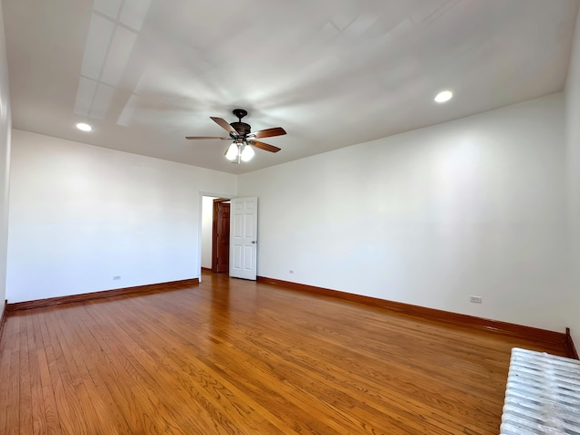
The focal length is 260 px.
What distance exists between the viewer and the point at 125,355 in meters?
2.58

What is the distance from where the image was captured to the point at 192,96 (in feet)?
9.82

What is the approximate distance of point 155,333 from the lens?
10.3 feet

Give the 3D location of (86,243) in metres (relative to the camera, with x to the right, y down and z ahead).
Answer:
(-3.76, 0.47, 4.74)

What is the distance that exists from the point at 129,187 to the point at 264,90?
13.0ft

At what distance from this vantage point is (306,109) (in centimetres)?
333

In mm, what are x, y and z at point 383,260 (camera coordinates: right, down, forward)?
(1584, 727, 4339)

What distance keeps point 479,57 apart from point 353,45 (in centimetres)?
122

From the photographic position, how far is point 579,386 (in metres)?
1.38

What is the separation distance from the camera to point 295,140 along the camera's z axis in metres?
4.52

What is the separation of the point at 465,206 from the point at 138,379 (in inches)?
169

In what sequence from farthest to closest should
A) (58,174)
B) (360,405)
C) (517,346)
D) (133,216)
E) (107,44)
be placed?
(133,216) > (58,174) > (517,346) > (107,44) > (360,405)

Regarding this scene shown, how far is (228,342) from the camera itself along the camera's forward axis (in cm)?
289

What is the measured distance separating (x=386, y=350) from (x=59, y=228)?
547 cm

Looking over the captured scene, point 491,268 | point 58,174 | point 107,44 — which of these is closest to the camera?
point 107,44

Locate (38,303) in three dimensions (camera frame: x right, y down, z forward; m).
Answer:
(-4.13, 1.41, 4.21)

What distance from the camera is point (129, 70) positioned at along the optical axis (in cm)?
254

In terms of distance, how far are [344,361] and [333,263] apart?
2608 mm

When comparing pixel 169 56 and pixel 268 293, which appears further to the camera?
pixel 268 293

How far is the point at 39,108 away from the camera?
337 cm

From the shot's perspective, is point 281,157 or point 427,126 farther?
point 281,157

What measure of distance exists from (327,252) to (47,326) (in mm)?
4364

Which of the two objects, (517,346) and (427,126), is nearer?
(517,346)
